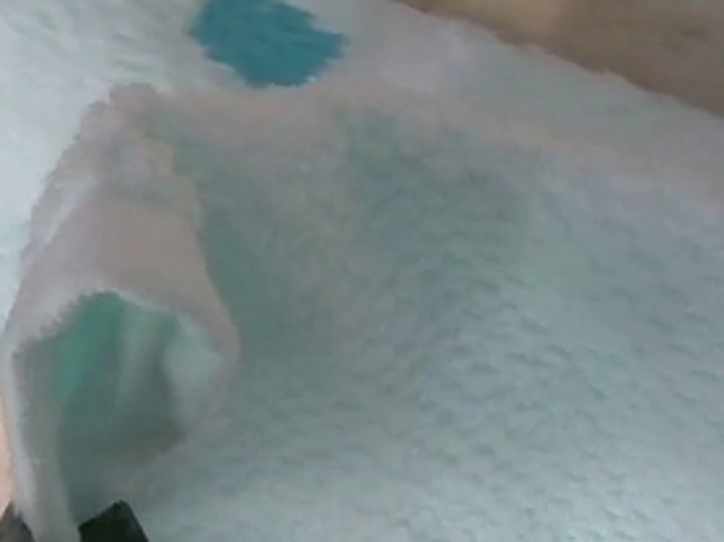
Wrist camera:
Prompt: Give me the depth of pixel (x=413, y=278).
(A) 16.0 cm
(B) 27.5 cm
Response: (A) 16.0 cm

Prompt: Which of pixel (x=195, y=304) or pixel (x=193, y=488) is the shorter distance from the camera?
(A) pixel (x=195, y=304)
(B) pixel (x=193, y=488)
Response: (A) pixel (x=195, y=304)

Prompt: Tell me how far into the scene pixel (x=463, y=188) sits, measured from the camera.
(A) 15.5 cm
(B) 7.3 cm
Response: (A) 15.5 cm

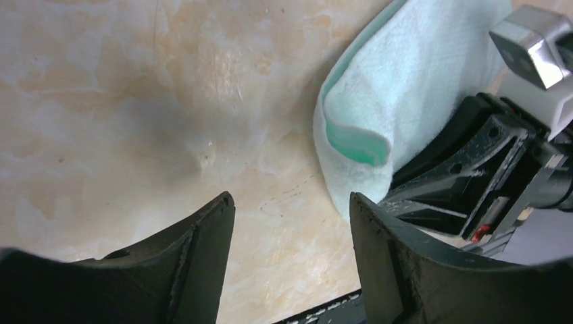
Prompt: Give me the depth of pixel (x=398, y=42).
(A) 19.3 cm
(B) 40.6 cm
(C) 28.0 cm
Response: (A) 19.3 cm

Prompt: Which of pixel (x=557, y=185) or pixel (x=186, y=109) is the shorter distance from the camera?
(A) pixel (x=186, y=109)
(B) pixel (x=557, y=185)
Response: (A) pixel (x=186, y=109)

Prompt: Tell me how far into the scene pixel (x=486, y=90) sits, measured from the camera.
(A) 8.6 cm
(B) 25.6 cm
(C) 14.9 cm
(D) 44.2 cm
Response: (B) 25.6 cm

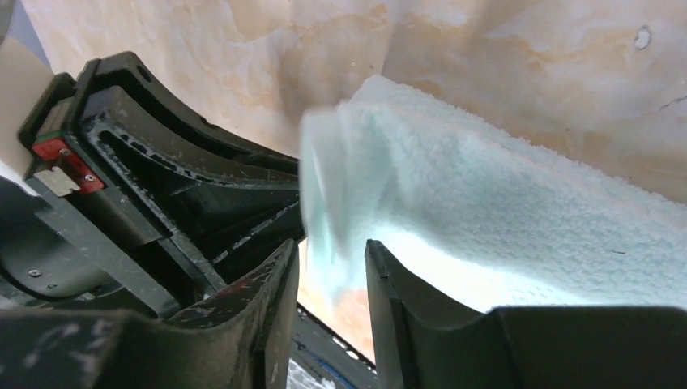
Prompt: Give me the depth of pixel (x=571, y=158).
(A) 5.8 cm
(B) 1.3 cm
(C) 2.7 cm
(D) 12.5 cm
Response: (D) 12.5 cm

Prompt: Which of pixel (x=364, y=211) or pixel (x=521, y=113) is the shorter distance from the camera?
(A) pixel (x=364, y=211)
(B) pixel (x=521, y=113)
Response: (B) pixel (x=521, y=113)

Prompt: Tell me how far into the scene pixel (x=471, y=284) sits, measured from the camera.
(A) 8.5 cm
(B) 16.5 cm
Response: (B) 16.5 cm

